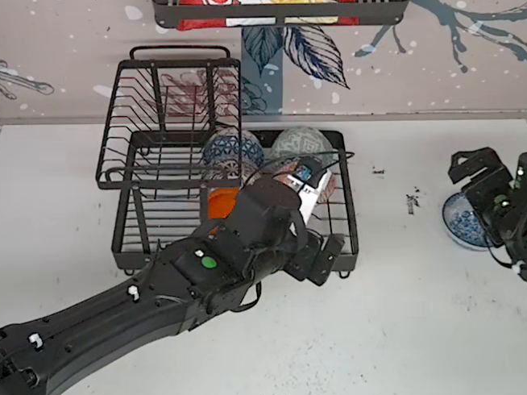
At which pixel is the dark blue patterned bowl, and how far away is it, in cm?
(234, 150), 114.0 cm
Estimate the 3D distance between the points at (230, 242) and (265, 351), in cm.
36.0
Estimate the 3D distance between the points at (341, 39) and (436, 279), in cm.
49.6
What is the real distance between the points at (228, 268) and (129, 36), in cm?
68.5
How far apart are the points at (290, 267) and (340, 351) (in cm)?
25.4
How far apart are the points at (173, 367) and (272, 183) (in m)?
0.41
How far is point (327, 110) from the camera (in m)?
1.28
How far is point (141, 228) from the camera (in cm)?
90.4
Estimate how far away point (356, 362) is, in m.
0.90
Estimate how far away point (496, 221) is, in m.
0.75
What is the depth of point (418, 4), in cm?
110.6
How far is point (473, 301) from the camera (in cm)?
97.1
